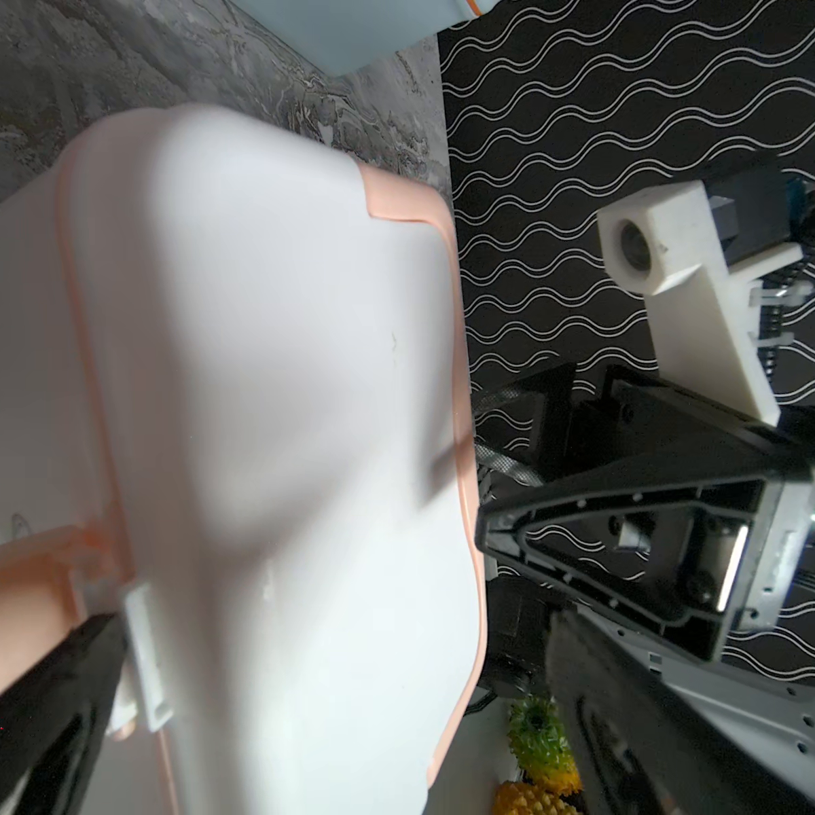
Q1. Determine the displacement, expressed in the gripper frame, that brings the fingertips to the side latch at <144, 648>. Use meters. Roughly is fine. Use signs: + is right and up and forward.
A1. (-0.04, 0.00, 0.00)

